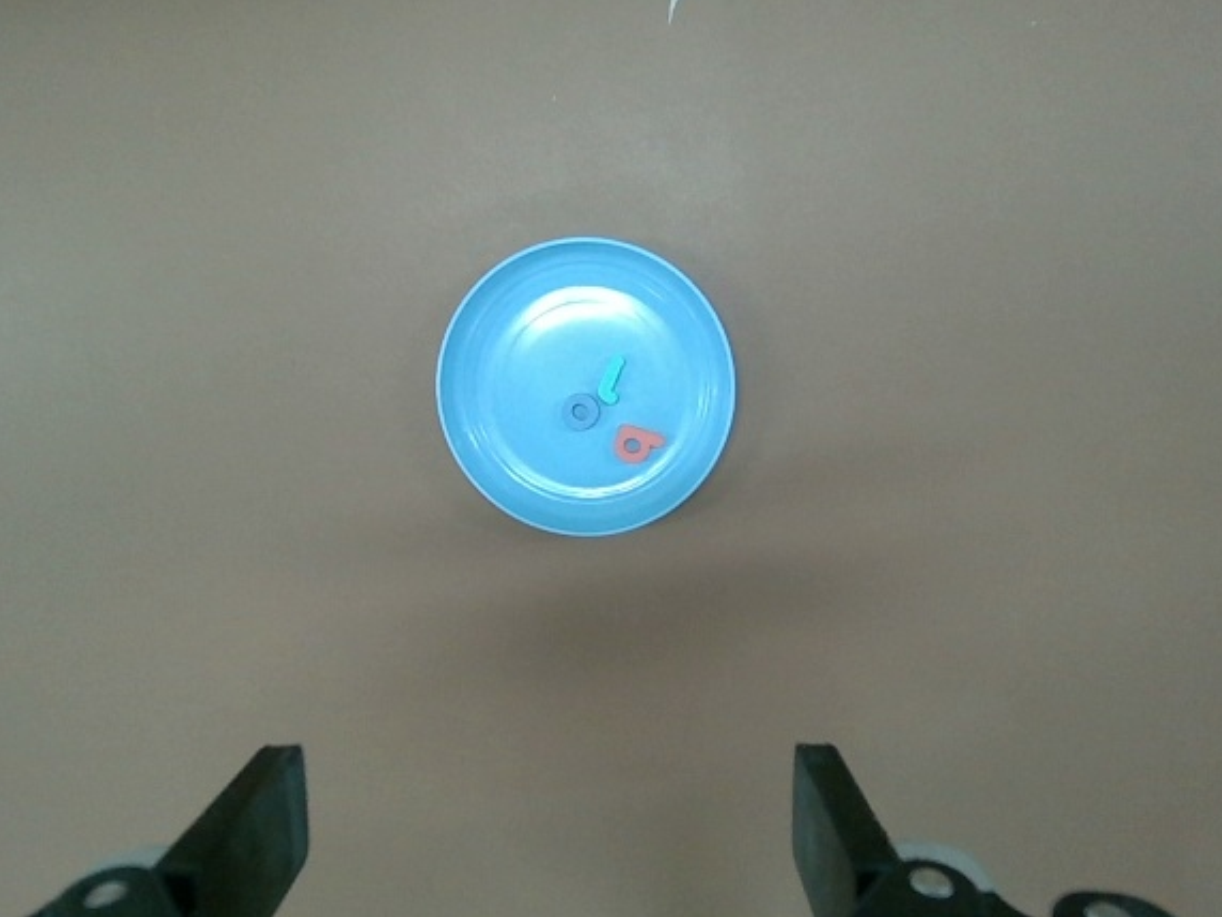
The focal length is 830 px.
The width across the blue plate works out to 0.20m.
The blue plate has a depth from the camera of 0.56m.
